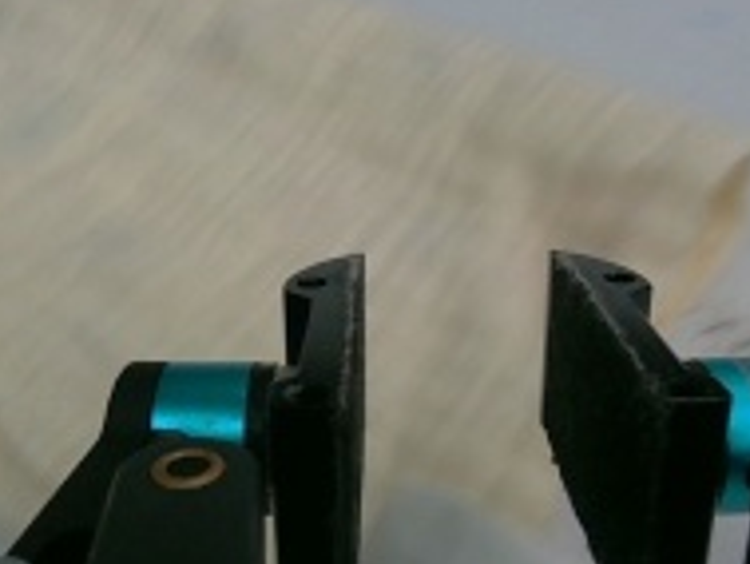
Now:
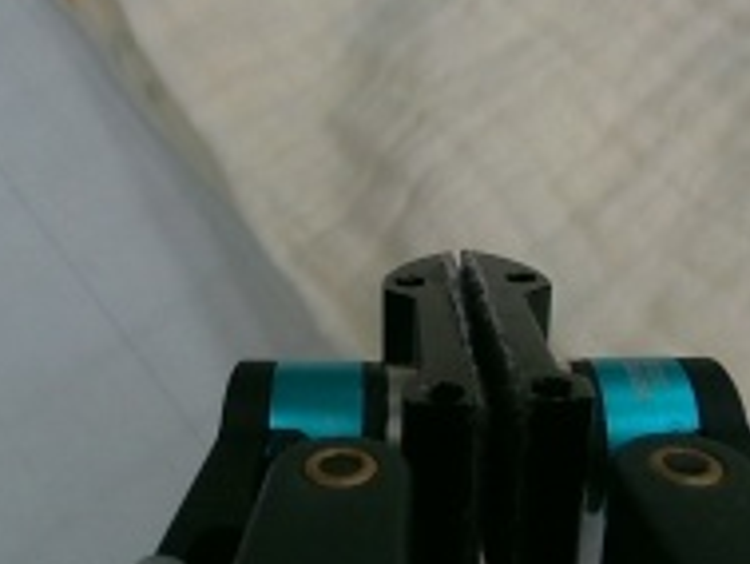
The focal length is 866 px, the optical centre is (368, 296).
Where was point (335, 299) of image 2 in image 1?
hidden
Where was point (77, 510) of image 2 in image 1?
out of view
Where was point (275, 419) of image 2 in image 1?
on the gripper
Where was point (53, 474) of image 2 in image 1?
out of view
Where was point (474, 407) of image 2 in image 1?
on the gripper
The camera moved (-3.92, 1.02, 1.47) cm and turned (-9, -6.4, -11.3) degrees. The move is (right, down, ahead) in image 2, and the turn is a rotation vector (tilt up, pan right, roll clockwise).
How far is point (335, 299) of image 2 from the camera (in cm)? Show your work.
In image 1: hidden, so can't triangulate
Depth ≈ 14.5 cm
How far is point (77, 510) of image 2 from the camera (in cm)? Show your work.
In image 1: out of view, so can't triangulate
Depth ≈ 13.0 cm
